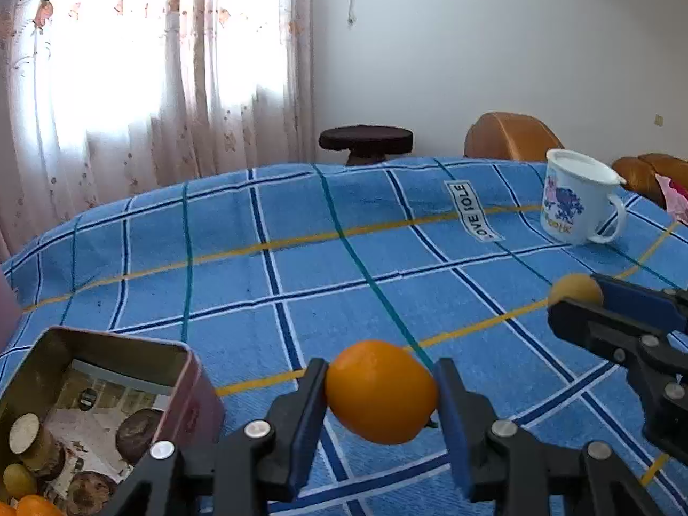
Tell me how wide the orange fruit seen at (381, 391) is. (in m)
0.038 metres

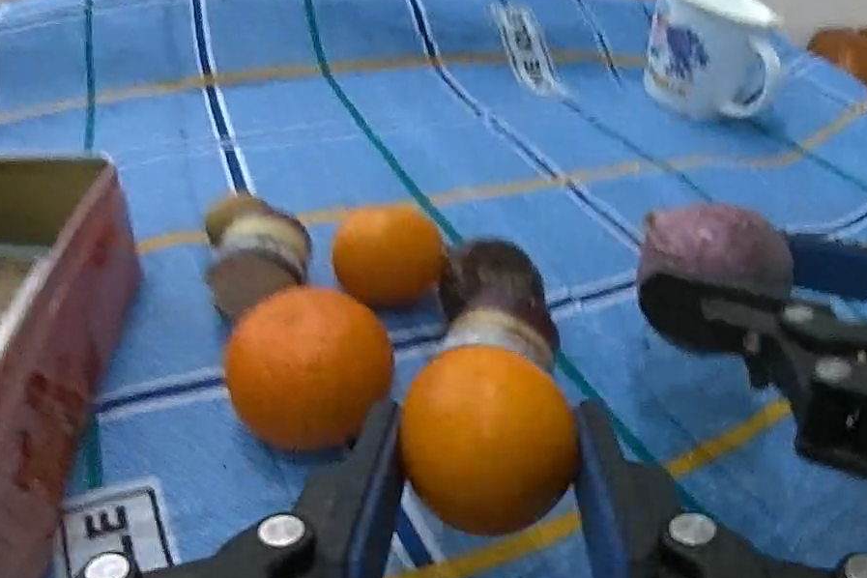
Tell me how wide the orange seen at (488, 438) is. (in m)
0.036 metres

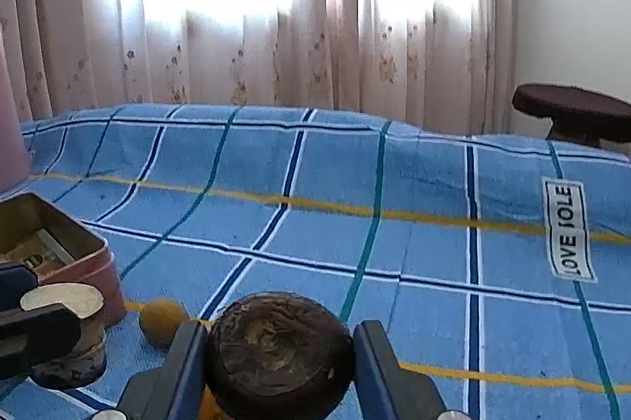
Tell me how wide the dark brown round fruit seen at (279, 365) is. (in m)
0.038 metres

